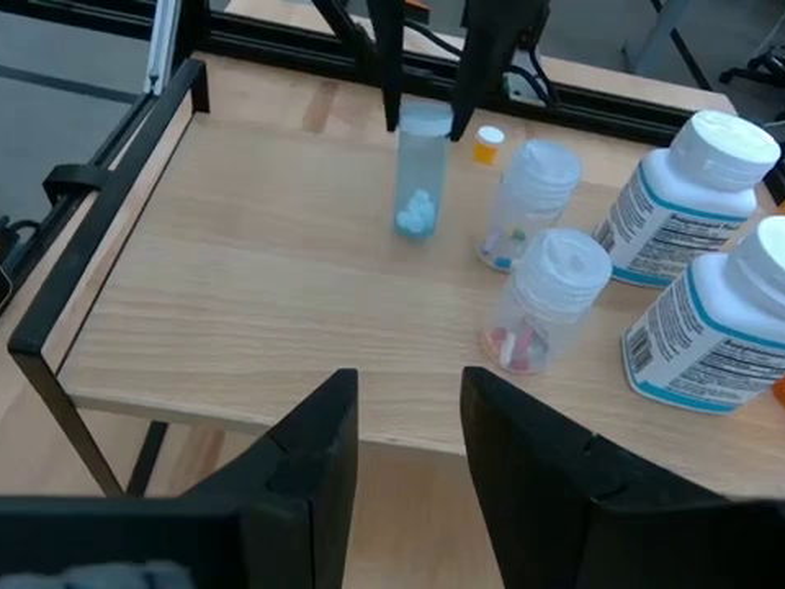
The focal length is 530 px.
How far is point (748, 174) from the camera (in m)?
0.22
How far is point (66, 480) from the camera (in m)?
0.31
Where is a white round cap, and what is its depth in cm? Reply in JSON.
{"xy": [723, 148], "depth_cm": 22.0}
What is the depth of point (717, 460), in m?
0.22
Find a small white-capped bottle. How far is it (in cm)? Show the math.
Location: (738, 324)
Opposite edges: (700, 255), (783, 375)
Size in the image = sqrt((783 - 700)^2 + (375 - 255)^2) = 146 px
Physical size ≈ 5.5 cm
Distance = focal length * physical size / size in the image = 530 * 5.5 / 146 = 20.0 cm
